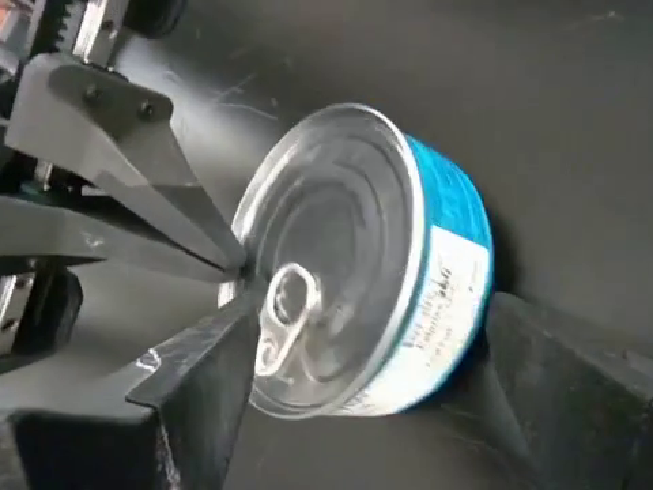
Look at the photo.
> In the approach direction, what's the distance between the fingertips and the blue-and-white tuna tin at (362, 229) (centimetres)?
About 1.5 cm, forward only.
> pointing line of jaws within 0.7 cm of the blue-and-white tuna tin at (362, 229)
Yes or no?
No.
